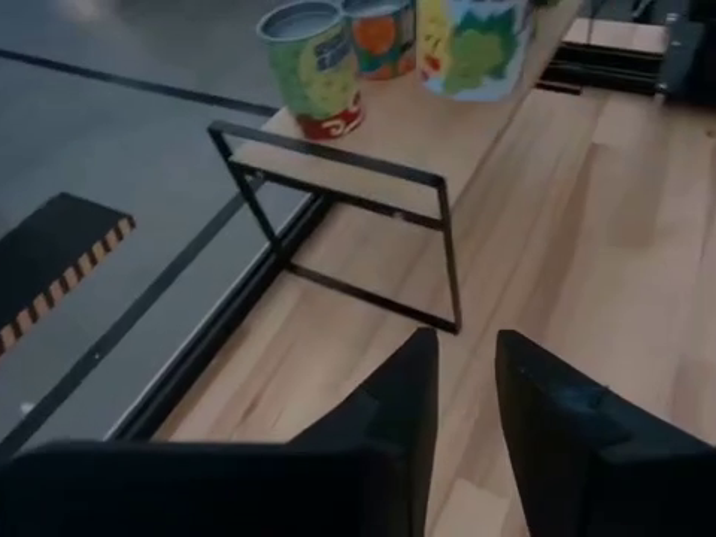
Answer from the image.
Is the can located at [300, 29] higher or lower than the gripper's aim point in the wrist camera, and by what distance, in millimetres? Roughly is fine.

103 up

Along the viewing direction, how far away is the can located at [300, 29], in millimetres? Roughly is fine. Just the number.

352

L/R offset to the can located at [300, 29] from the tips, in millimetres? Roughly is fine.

107 to the left

